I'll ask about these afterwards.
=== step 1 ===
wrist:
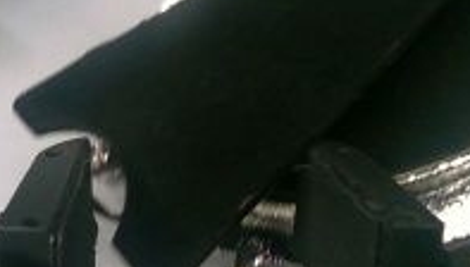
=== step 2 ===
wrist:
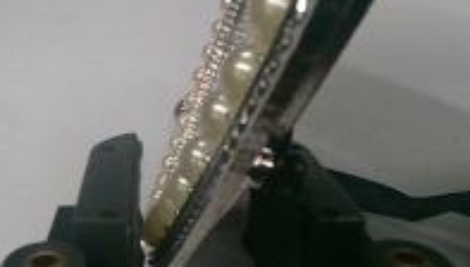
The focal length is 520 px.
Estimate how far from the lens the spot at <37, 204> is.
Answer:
165 mm
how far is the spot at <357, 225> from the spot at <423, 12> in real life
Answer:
167 mm
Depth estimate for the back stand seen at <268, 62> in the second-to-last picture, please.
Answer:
126 mm
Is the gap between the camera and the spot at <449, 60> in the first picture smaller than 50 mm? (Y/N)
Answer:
N
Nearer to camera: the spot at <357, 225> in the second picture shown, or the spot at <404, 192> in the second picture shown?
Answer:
the spot at <357, 225> in the second picture shown
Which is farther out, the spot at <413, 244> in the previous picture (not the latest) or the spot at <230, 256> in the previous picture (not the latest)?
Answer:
the spot at <230, 256> in the previous picture (not the latest)
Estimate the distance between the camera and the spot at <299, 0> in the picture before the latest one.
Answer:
139 mm
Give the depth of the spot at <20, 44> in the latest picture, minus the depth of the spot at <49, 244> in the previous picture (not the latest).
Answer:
158 mm
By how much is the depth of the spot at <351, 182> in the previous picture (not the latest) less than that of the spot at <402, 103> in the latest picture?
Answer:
107 mm
